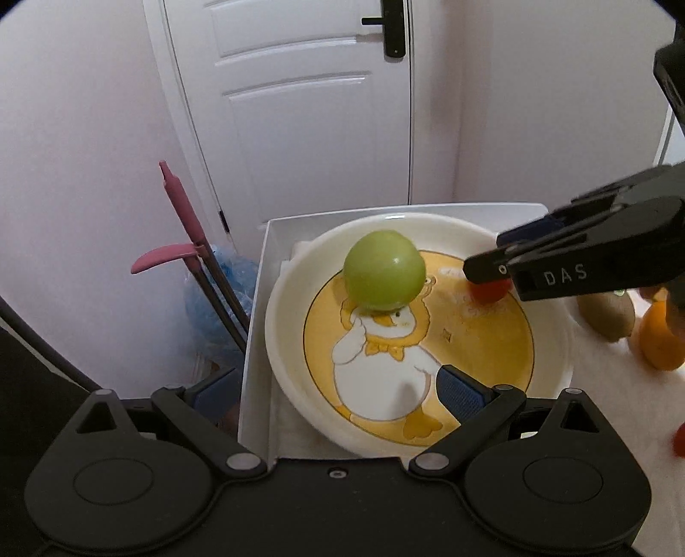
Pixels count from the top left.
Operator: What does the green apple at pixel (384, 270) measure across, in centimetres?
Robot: 5.5
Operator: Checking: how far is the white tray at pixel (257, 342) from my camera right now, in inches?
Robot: 7.2
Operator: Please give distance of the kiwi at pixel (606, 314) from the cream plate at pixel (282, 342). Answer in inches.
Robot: 9.5
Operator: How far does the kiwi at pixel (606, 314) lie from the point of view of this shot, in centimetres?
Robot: 18.4
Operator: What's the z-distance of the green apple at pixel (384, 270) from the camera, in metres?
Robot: 0.194
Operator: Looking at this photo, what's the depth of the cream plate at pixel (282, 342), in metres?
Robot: 0.188
